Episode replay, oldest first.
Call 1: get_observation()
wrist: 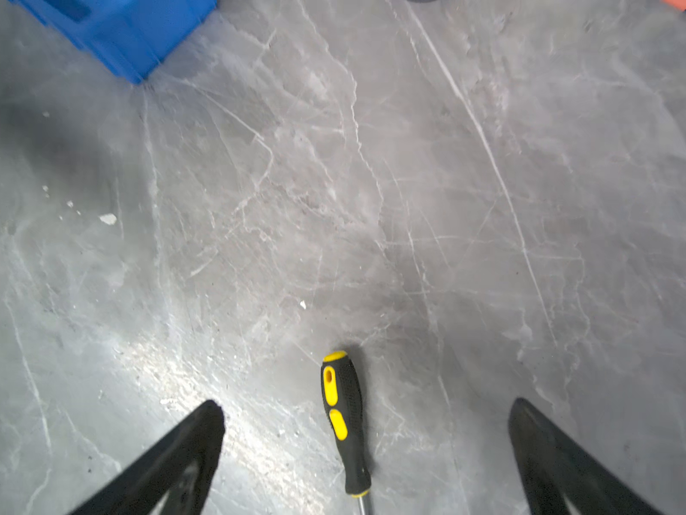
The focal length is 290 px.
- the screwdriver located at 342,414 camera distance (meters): 0.190
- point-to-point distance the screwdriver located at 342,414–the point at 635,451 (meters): 0.213
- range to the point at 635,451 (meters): 0.197
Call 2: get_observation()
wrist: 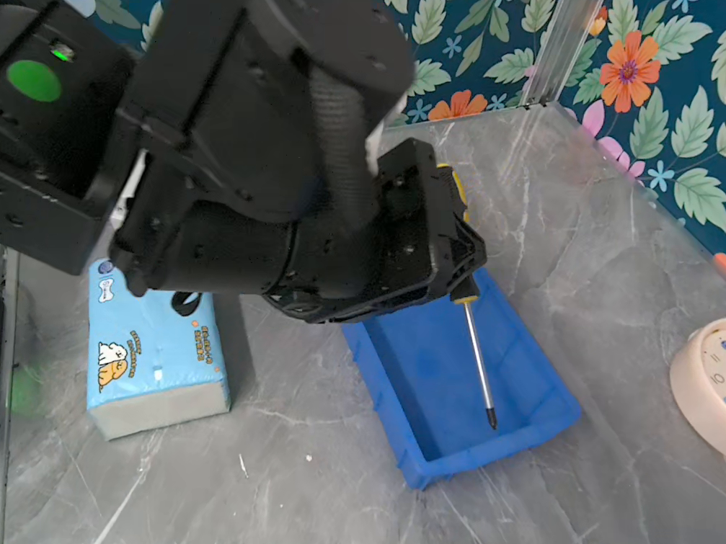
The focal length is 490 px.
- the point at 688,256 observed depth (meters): 0.575
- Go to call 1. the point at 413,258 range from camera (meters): 0.233
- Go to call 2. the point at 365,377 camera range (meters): 0.410
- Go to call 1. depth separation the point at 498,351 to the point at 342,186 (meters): 0.034
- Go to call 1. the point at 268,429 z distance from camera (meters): 0.210
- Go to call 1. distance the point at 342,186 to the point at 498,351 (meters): 0.175
